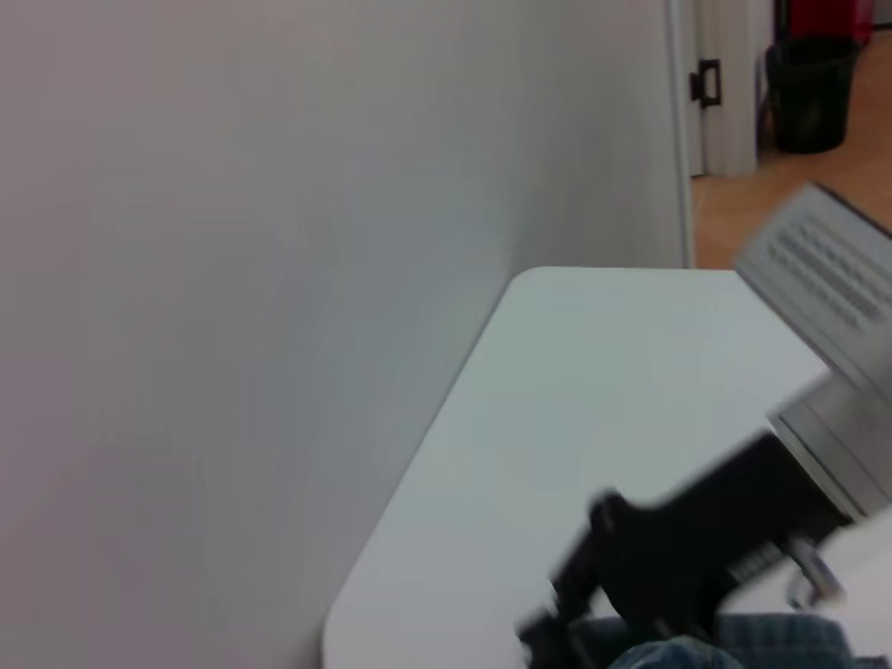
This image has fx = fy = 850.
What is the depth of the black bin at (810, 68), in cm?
252.8
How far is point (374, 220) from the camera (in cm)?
57.2
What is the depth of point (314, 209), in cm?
50.8
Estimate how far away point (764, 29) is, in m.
2.598
